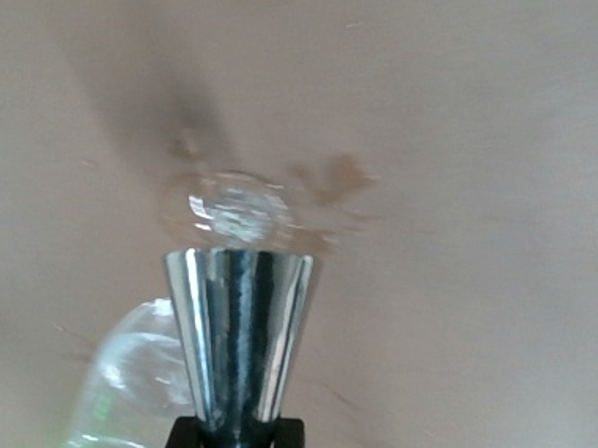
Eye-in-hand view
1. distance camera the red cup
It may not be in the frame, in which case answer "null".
null
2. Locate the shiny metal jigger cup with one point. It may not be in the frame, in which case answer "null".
[236, 352]
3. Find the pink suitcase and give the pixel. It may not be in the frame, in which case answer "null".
null
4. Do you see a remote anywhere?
no
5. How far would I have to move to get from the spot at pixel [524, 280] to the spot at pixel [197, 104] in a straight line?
239 mm
